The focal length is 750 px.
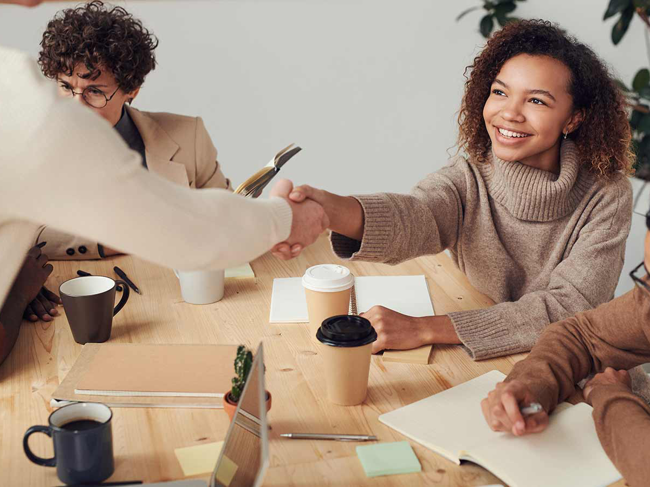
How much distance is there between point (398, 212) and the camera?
5.13 ft

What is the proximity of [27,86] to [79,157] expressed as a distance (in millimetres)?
85

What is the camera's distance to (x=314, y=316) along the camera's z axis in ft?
4.55

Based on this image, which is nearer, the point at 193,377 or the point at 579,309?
the point at 193,377

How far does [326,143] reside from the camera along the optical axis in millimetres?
3887

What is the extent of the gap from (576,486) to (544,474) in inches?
1.7

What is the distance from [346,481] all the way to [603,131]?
1.04 m

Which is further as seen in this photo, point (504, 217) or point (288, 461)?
point (504, 217)

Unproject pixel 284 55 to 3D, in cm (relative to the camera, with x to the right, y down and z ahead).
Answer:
(-20, -92, 370)

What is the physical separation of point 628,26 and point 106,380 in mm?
3007

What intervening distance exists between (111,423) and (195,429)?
0.47 ft

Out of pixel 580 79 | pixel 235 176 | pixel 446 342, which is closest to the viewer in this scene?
pixel 446 342

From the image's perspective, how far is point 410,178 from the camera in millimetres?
4053

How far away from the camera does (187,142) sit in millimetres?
2159

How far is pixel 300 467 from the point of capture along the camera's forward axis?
1023 millimetres

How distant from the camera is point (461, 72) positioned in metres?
3.92

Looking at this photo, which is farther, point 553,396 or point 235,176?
point 235,176

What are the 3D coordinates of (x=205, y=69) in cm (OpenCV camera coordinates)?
(-57, -83, 362)

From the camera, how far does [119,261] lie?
1835 mm

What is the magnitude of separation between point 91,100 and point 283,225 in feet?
3.70

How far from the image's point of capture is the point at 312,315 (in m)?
1.39

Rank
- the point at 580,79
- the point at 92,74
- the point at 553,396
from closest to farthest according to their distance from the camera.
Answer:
the point at 553,396 < the point at 580,79 < the point at 92,74

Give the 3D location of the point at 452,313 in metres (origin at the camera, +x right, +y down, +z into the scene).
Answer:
(0.24, 0.13, 1.40)
